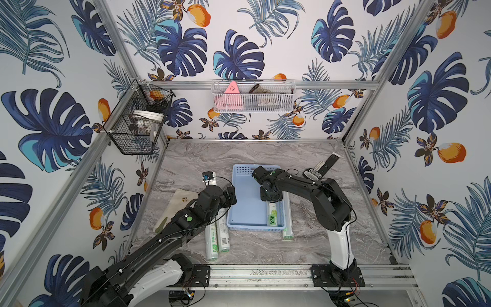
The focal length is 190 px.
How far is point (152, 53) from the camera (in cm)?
85.5
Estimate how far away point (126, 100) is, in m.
0.845
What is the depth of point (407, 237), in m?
0.798
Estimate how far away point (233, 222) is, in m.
0.898
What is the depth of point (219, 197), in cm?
58.0
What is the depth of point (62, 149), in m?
0.565
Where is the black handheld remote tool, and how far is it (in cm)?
(322, 167), 110.0 cm
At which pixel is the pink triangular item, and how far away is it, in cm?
(230, 99), 88.3 cm
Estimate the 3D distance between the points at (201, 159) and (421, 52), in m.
1.113
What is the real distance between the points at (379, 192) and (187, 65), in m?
1.132
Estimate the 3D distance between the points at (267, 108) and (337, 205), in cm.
55.1
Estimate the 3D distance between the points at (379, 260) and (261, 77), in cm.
97.5
